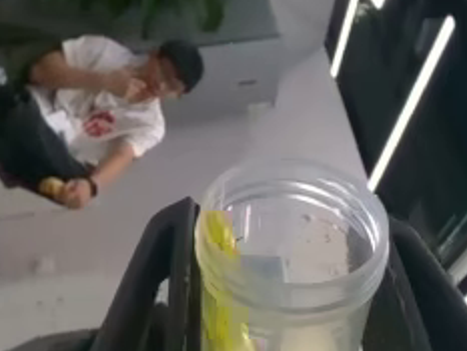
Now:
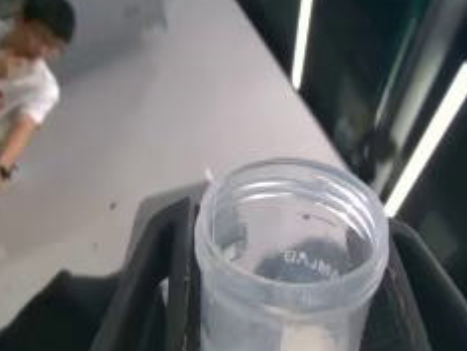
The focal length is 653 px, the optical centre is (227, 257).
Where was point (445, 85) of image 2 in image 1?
out of view
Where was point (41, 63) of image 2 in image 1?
[156, 103]
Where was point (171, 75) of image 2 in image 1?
[263, 150]
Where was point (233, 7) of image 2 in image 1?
[338, 104]
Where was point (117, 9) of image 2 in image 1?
[235, 76]
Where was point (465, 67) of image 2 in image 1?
out of view
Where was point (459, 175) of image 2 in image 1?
out of view
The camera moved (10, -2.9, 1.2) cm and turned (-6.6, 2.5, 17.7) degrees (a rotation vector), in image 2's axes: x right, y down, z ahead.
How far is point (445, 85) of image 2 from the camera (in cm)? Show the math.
Same point in image 1: out of view, so can't triangulate
Depth by eye ≈ 495.4 cm
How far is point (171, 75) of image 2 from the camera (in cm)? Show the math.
Same point in image 1: (263, 150)
Lens distortion: small
Without the rotation = (263, 150) rotated by (6.6, -2.5, -17.7) degrees = (189, 70)
Shift in x = 189 − 171 = 18 px
Pixels from centre = 189 − 227 = -38 px
Depth = (focal length × move right − pixels from centre × move ahead) ÷ shift = (653 × 10 − (-38) × 1.2) ÷ 18 = (6530 − (-45.6)) ÷ 18 = 6575.6 ÷ 18 = 365.3 cm
